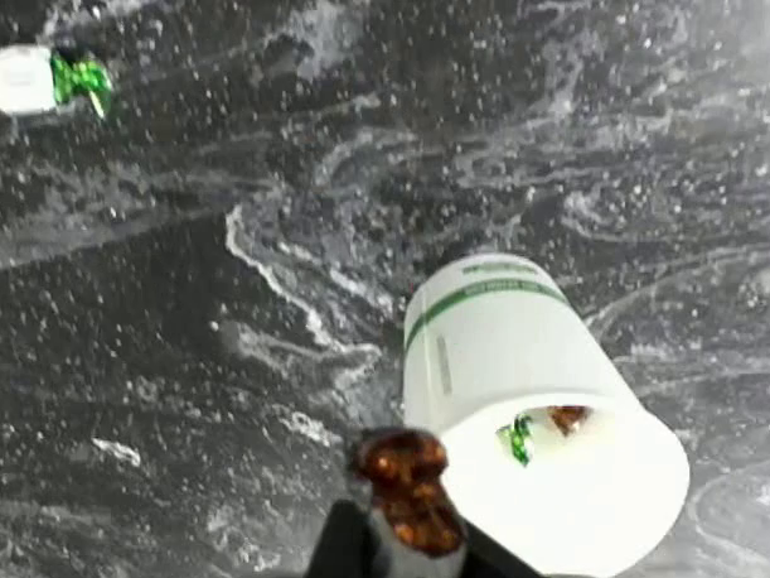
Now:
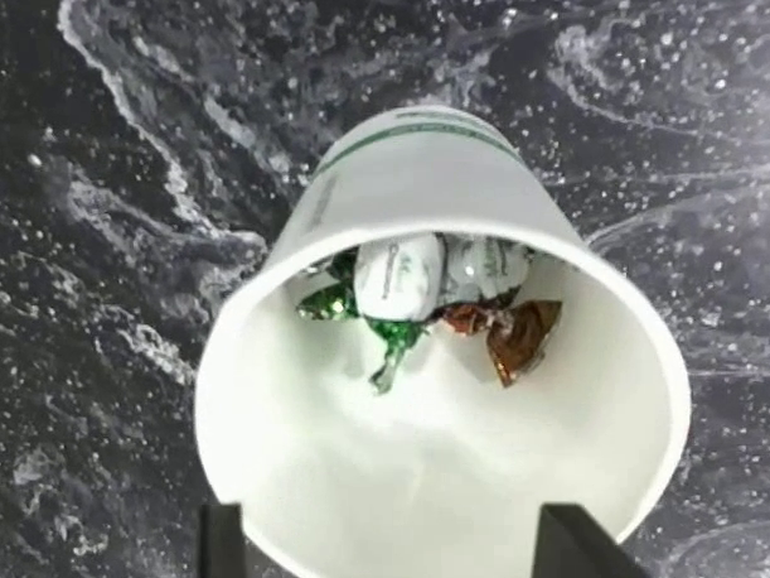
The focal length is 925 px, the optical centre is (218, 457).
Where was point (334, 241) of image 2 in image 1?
[474, 418]
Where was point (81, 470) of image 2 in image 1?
[257, 513]
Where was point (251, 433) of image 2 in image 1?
hidden
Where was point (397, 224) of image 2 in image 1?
[512, 405]
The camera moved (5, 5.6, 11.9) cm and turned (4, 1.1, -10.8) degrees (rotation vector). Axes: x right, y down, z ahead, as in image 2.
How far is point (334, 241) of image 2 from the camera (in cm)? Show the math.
Same point in image 1: (474, 418)
Lens distortion: small
Without the rotation = (474, 418) rotated by (-4, -1.1, 10.8) degrees = (452, 529)
Disparity in y = 529 - 241 = 288 px
Pixels from centre = 529 - 457 = 72 px
Depth = (focal length × move down - pixels from centre × move ahead) / disparity = (925 × 5.6 - 72 × 11.9) / 288 = (5180 - 856.8) / 288 = 4323.2 / 288 = 15.0 cm
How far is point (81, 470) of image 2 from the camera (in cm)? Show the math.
Same point in image 1: (257, 513)
Lens distortion: small
Without the rotation = (257, 513) rotated by (-4, -1.1, 10.8) degrees = (222, 582)
Disparity in x = 222 - 81 = 141 px
Pixels from centre = 222 - 218 = 4 px
Depth = (focal length × move right - pixels from centre × move ahead) / disparity = (925 × 5 - 4 × 11.9) / 141 = (4625 - 47.6) / 141 = 4577.4 / 141 = 32.5 cm
